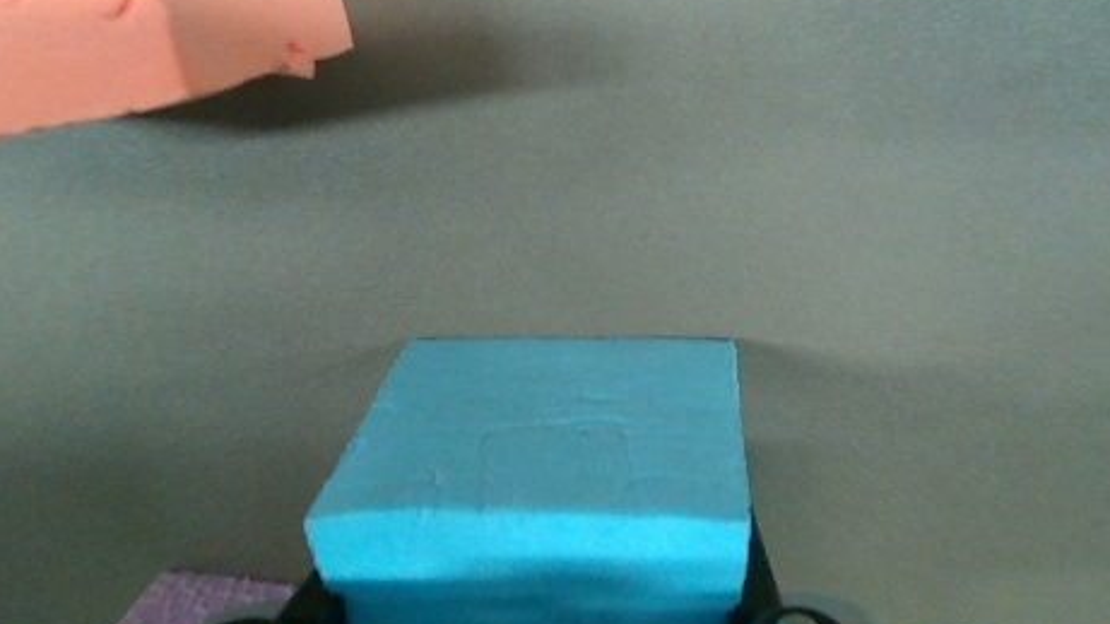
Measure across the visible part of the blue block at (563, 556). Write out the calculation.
True span ≈ 5.6 cm
Edge pixels: (316, 556), (745, 556)
Span in pixels = 745 - 316 = 429 px
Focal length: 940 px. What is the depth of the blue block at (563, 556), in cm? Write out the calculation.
Distance from the camera = focal length · true span / span in pixels = 940 · 5.6 / 429 = 12.3 cm
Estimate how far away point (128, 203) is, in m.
0.174
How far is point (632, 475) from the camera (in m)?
0.126
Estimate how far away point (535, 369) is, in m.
0.161
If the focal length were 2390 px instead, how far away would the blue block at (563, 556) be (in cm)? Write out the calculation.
Distance from the camera = focal length · true span / span in pixels = 2390 · 5.6 / 429 = 31.2 cm
